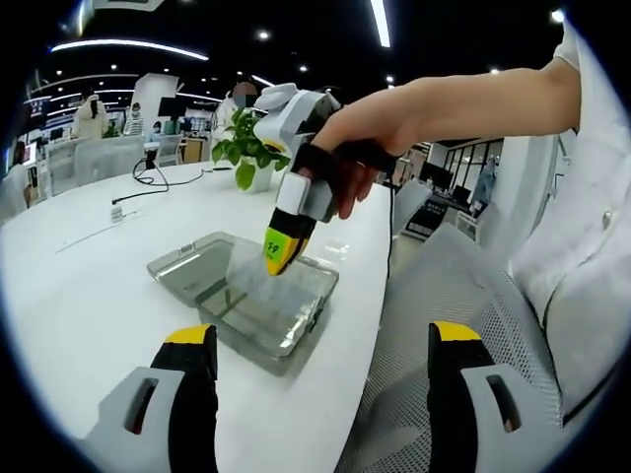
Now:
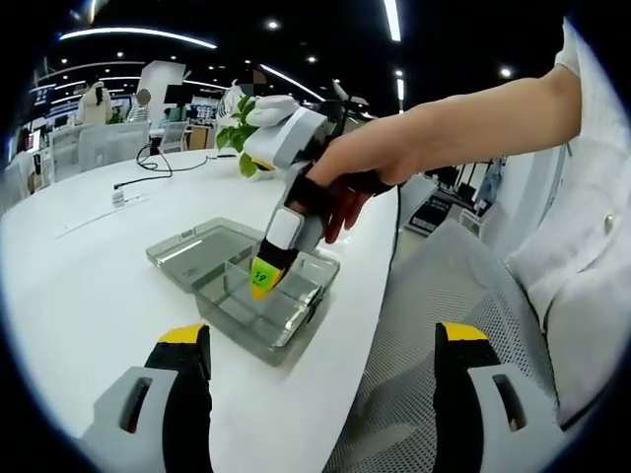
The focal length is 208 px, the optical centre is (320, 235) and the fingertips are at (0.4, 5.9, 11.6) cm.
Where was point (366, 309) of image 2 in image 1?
[366, 317]
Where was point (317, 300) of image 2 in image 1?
[318, 310]
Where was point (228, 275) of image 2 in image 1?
[229, 288]
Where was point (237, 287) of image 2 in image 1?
[238, 299]
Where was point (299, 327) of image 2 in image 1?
[301, 337]
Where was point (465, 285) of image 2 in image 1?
[464, 288]
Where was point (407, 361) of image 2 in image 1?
[409, 366]
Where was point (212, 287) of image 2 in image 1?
[214, 300]
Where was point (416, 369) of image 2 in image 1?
[417, 374]
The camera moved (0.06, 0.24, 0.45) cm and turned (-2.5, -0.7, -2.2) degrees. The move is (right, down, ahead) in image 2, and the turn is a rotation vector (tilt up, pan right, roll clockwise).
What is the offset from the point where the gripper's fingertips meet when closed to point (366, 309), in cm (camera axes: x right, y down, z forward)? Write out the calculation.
Same point in image 1: (366, 317)
Lens distortion: small
Without the rotation = (366, 317) rotated by (2.5, 0.7, 2.2) degrees = (365, 309)
Parallax in x = 365 - 366 = -1 px, too small to triangulate
Depth by eye ~ 28.6 cm
Right of the camera ~ 6.7 cm
Down from the camera ~ 10.9 cm
From the fingertips = (right, down, depth) - fingertips = (6.7, 10.9, 28.6) - (0.4, 5.9, 11.6) = (6.3, 5.0, 17.0) cm
Would the fingertips close on that exact spot? no
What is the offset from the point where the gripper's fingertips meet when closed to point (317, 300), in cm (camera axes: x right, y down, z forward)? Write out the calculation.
Same point in image 1: (318, 310)
Lens distortion: small
Without the rotation = (318, 310) rotated by (2.5, 0.7, 2.2) degrees = (318, 300)
Parallax in x = 318 - 317 = 1 px, too small to triangulate
Depth by eye ~ 22.4 cm
Right of the camera ~ -0.3 cm
Down from the camera ~ 7.2 cm
From the fingertips = (right, down, depth) - fingertips = (-0.3, 7.2, 22.4) - (0.4, 5.9, 11.6) = (-0.7, 1.3, 10.8) cm
Would the fingertips close on that exact spot? no
